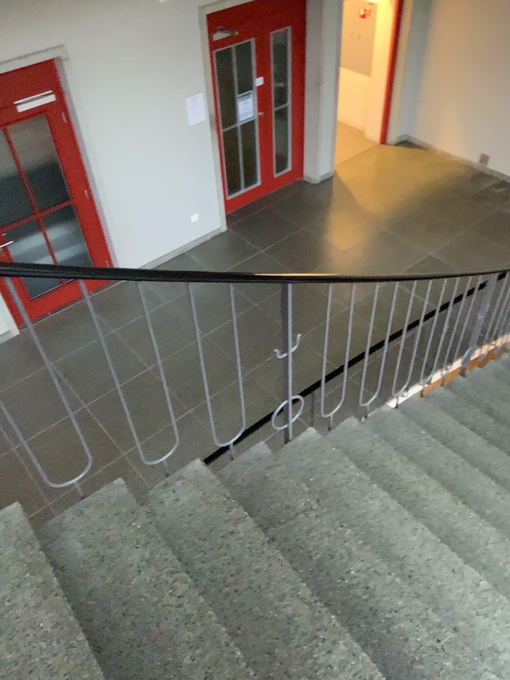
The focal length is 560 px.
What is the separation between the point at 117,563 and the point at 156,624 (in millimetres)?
221

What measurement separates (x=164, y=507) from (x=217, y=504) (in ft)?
0.60

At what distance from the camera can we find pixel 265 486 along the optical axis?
7.17ft

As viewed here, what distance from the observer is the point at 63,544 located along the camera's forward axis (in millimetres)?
1696

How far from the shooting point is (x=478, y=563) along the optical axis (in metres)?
2.15

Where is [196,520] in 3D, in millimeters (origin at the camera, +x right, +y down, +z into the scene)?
(-194, 638, 1903)

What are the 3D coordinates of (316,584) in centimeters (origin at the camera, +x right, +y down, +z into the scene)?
(21, 85, 189)

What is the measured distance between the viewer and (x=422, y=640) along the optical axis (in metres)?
1.77

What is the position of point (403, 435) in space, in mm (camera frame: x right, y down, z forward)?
(775, 532, 2898)

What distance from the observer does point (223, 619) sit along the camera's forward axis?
1678 millimetres

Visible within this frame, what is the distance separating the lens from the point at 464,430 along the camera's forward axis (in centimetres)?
306

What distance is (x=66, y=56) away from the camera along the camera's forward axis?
469 centimetres

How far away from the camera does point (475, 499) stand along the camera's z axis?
251cm

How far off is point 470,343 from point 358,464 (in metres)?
1.38

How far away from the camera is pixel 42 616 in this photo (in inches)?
55.0

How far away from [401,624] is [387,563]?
0.25 m
